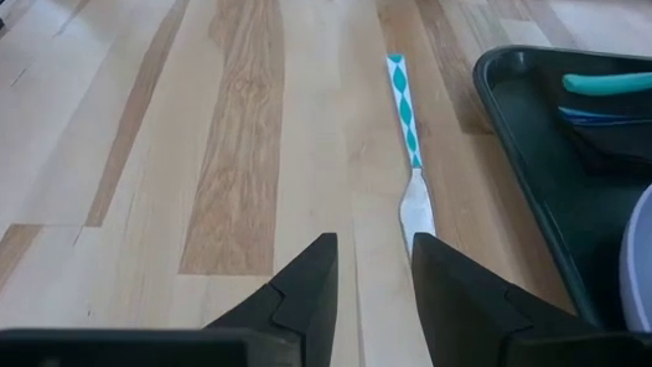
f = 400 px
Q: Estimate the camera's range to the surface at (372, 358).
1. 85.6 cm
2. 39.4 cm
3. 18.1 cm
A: 3
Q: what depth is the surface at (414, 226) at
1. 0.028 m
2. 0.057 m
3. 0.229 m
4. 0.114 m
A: 3
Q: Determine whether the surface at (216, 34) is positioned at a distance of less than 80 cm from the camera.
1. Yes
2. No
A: 1
